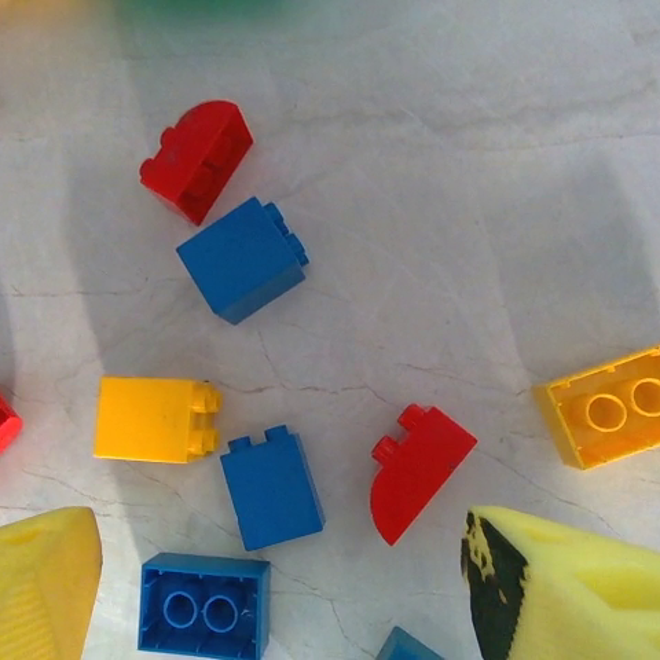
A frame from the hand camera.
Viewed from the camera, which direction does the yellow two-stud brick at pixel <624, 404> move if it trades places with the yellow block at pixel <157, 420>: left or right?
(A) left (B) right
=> A
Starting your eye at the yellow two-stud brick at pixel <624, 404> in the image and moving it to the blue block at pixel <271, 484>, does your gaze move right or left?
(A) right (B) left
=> B
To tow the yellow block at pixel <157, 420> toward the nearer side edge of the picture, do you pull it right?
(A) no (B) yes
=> A
